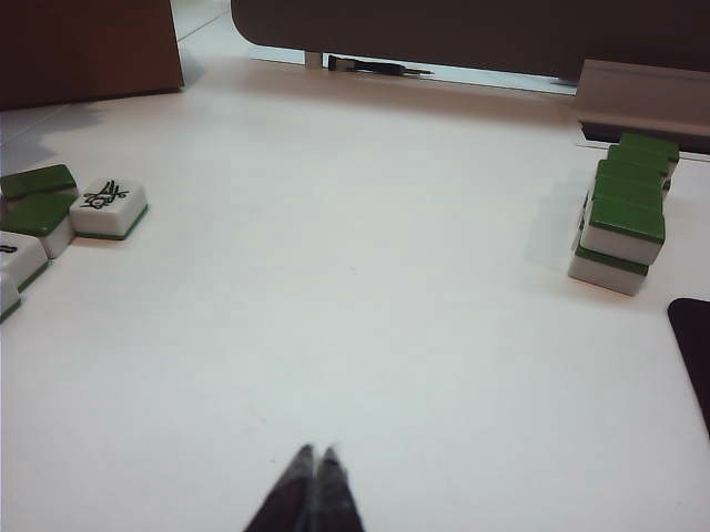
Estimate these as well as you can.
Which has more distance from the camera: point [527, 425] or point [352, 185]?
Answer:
point [352, 185]
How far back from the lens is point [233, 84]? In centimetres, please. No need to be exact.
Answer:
about 59 cm
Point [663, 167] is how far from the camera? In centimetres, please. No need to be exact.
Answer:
about 38 cm
